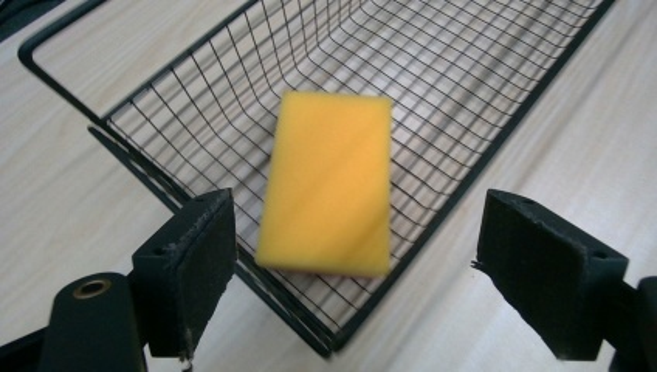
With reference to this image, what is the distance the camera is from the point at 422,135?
0.762 feet

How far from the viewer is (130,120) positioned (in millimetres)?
243

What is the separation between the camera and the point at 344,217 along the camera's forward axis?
17.7 centimetres

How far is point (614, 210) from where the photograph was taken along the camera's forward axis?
0.211 m

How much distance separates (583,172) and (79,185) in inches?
13.24

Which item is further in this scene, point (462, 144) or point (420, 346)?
point (462, 144)

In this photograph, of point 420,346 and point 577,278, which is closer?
point 577,278

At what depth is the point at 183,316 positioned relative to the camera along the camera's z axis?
6.5 centimetres

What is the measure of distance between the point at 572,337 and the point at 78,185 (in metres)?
0.271

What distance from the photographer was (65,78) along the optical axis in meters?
0.257

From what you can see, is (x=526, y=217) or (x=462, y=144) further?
(x=462, y=144)

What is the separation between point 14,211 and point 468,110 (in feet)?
1.033

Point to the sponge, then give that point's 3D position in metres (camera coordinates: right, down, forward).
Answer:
(329, 182), at (0.000, -0.002, 0.184)

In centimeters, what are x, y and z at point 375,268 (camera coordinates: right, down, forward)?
(2.4, 4.1, 16.9)

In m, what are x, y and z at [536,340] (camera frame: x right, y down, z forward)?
(0.116, 0.086, 0.186)

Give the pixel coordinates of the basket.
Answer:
(140, 166)

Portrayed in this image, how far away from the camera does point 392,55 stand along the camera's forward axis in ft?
0.842

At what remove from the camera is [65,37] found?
271 mm

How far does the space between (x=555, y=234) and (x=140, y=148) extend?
0.243 m
